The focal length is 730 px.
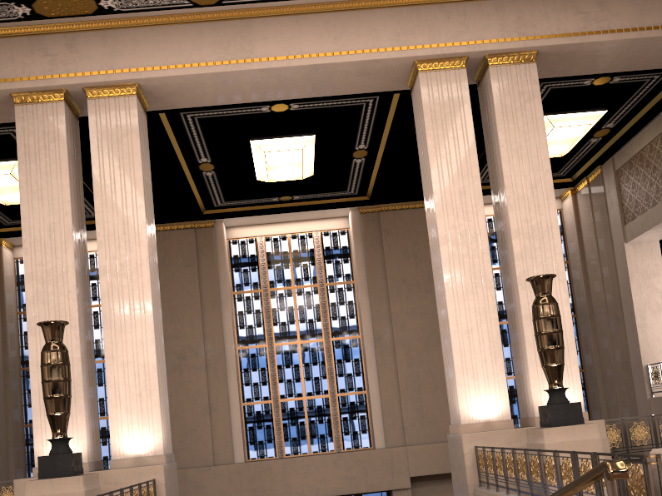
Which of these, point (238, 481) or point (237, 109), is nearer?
point (237, 109)

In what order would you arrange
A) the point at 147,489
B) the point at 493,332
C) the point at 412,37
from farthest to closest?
the point at 412,37 > the point at 493,332 > the point at 147,489

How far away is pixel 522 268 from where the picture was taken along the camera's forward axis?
410 inches

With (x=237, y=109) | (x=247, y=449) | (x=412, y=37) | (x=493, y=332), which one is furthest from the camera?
(x=247, y=449)

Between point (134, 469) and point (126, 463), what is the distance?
32 centimetres

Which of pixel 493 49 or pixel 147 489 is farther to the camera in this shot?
pixel 493 49

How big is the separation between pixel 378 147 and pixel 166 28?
503cm

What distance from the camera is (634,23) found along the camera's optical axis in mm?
11232

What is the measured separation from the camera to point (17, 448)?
16.1 meters

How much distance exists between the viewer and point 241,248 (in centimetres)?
1790

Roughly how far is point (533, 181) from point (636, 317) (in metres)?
6.11

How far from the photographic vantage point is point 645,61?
39.1 ft

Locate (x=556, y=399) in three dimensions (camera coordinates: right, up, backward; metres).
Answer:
(2.70, -1.81, -8.63)

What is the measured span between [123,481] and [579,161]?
12067 millimetres

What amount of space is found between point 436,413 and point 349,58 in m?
8.73

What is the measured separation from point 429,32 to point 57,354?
22.3 ft

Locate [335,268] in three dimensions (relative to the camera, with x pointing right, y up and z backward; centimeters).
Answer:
(12, -50, -1787)

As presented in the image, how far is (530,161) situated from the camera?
1082 cm

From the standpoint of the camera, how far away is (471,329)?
10.2 metres

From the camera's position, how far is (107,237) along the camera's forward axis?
405 inches

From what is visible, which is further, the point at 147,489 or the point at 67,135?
the point at 67,135

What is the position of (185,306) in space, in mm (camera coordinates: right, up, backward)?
(-3352, -1347, -16819)

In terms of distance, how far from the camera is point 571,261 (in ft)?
59.1
